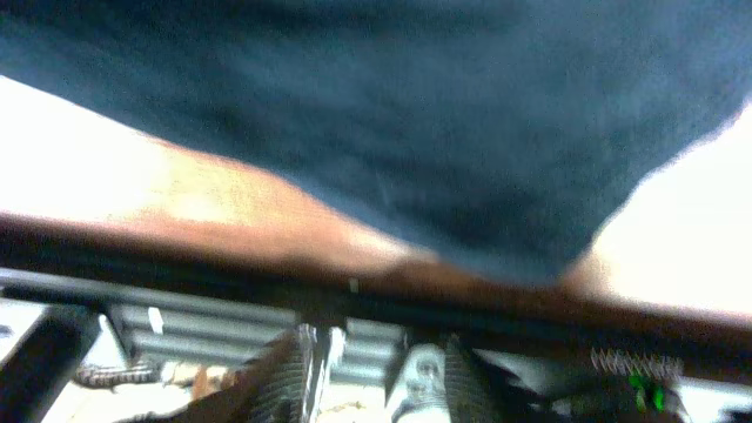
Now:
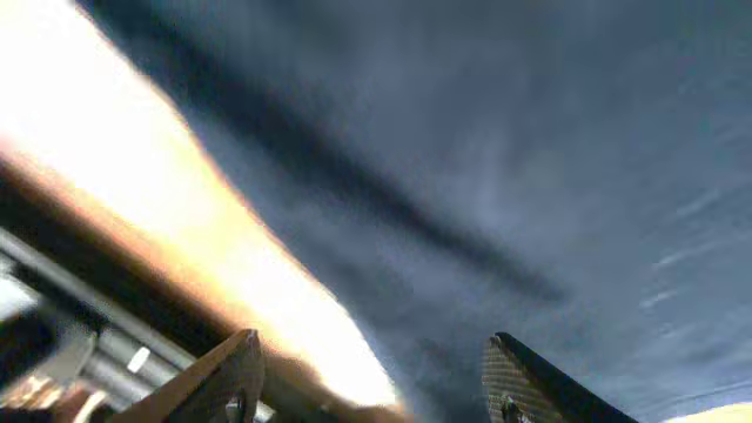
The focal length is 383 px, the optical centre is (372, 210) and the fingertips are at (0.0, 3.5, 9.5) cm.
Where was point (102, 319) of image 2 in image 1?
[101, 301]
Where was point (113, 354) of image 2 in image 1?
[134, 324]
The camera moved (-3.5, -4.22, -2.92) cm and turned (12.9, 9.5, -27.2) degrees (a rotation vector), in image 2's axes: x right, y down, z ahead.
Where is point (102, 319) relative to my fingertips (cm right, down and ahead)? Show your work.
In image 1: (101, 301)
Lens distortion: small
With the camera's turn undone = (101, 301) rotated by (-12.9, -9.5, 27.2) degrees = (-60, 233)
Parallax in x = -60 − 102 = -162 px
Pixels from centre = -60 − 372 = -432 px
Depth = (focal length × move right − pixels from centre × move ahead) / parallax = (383 × (-3.5) − (-432) × (-2.92)) / (-162) = (-1340.5 − 1261.44) / (-162) = -2601.94 / (-162) = 16.1 cm
Right of the camera = (x − centre x) × depth / focal length = (102 − 372) × 16.1 / 383 = -11.3 cm
Down from the camera = (y − centre y) × depth / focal length = (319 − 210) × 16.1 / 383 = 4.6 cm
Offset = (right, down, depth) − fingertips = (-11.3, 4.6, 16.1) − (0.0, 3.5, 9.5) = (-11.3, 1.1, 6.6) cm
If I closed now, would that point be between the fingertips? no
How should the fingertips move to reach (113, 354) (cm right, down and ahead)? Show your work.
In image 1: (134, 324)
Lens distortion: small
With the camera's turn undone = (134, 324) rotated by (-12.9, -9.5, 27.2) degrees = (-40, 276)
Parallax in x = -40 − 113 = -153 px
Pixels from centre = -40 − 372 = -412 px
Depth = (focal length × move right − pixels from centre × move ahead) / parallax = (383 × (-3.5) − (-412) × (-2.92)) / (-153) = (-1340.5 − 1203.04) / (-153) = -2543.54 / (-153) = 16.6 cm
Right of the camera ≈ -11.4 cm
Down from the camera ≈ 6.3 cm
Offset = (right, down, depth) − fingertips = (-11.4, 6.3, 16.6) − (0.0, 3.5, 9.5) = (-11.4, 2.8, 7.1) cm
If I closed now, would that point be between the fingertips? no
